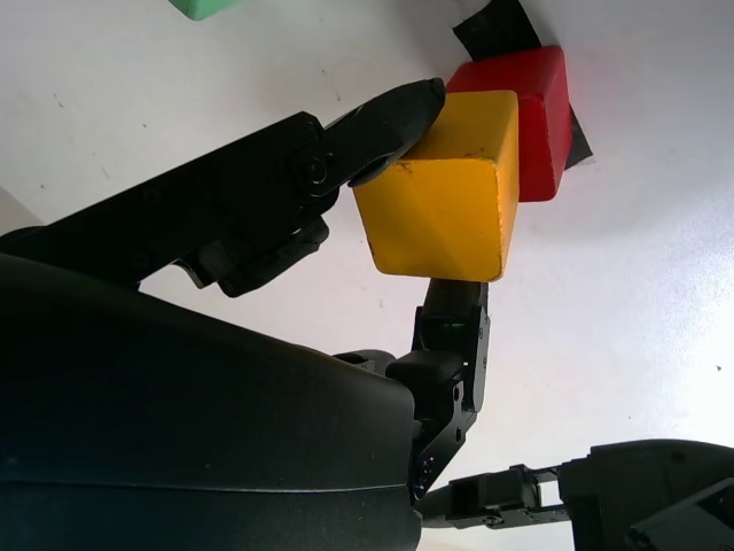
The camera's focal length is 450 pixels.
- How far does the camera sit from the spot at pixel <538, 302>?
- 29.9 centimetres
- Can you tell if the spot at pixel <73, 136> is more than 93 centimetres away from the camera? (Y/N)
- N
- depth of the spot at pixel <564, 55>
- 19.1 centimetres
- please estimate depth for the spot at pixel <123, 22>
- 27.5 centimetres
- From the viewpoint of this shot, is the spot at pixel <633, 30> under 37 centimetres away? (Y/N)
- Y
